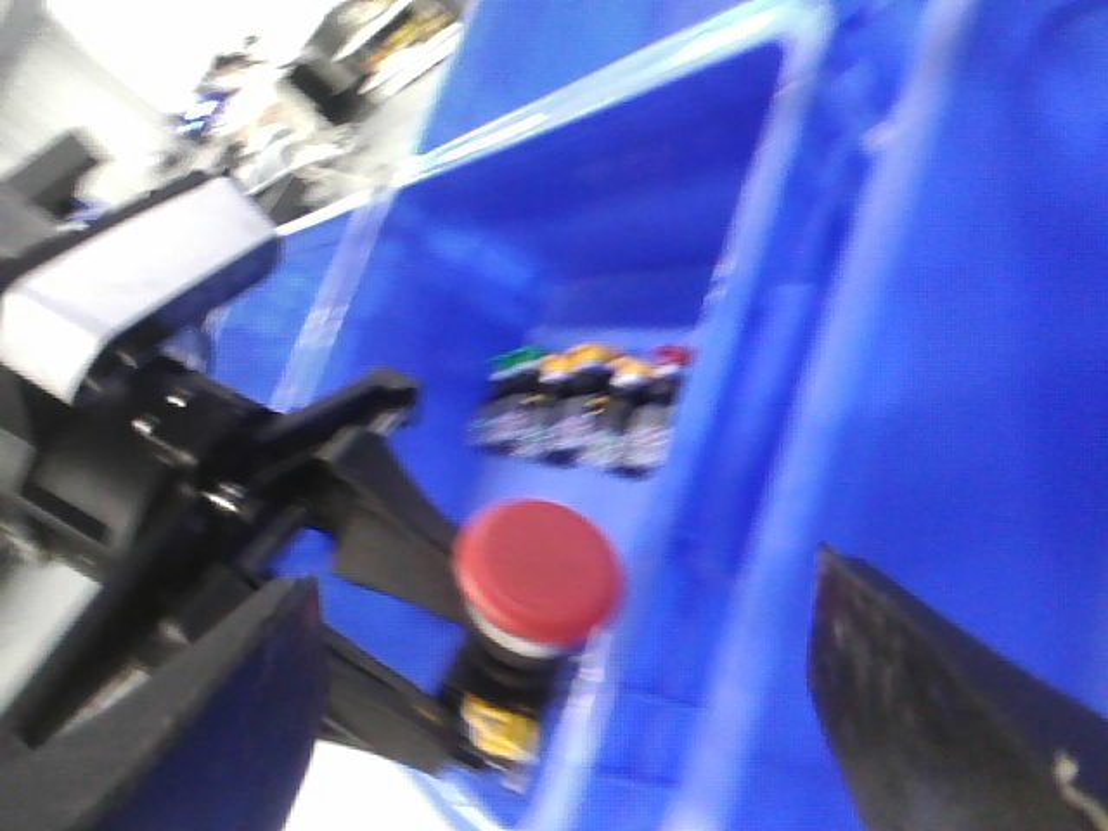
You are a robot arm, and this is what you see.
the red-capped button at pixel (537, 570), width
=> around 1.5 inches
